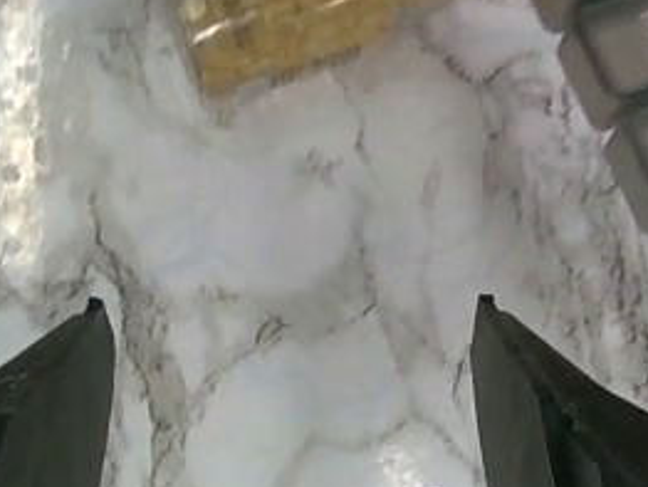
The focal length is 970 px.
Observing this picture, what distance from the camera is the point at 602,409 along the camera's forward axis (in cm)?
10.1

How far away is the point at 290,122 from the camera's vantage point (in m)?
0.355

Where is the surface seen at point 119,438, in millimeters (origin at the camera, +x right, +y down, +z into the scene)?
(-70, 67, 338)

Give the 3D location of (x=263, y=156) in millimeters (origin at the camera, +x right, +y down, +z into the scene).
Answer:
(-22, -32, 353)

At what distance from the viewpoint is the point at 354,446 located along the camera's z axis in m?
0.343

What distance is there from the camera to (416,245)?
0.352 m

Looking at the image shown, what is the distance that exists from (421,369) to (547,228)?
69 mm

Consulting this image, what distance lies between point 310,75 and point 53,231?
10.8 cm

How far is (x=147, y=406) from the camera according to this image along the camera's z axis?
1.116 ft

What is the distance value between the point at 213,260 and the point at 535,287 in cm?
11.6

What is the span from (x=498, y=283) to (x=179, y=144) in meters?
0.126

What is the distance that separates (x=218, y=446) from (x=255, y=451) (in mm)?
13

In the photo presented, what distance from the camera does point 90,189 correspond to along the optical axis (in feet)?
1.141

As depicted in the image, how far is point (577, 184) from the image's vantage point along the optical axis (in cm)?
35.8

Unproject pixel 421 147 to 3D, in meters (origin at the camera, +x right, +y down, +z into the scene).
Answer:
(0.036, -0.036, 0.356)

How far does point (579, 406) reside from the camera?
0.102 m

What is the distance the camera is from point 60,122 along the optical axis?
1.148 ft

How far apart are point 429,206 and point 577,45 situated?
0.131 meters
